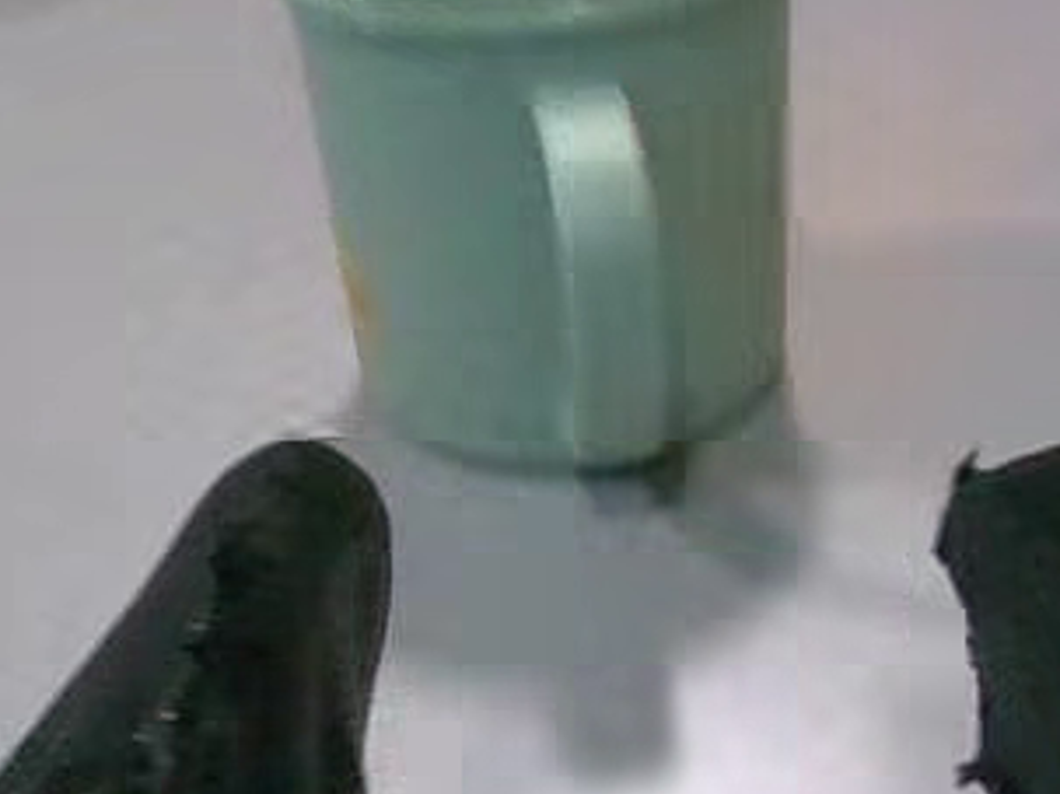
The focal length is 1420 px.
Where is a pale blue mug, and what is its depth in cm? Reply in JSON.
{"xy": [547, 43], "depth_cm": 18.8}
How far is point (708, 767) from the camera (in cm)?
17.4
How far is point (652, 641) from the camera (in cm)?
19.2
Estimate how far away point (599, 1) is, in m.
0.189
